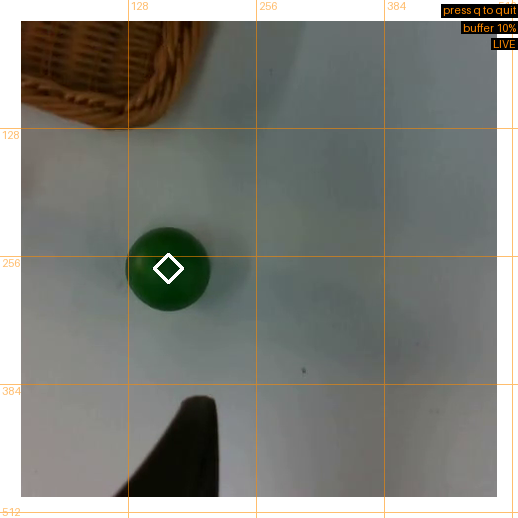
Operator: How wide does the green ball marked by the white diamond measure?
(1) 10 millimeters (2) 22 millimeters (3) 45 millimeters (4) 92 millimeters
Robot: 3
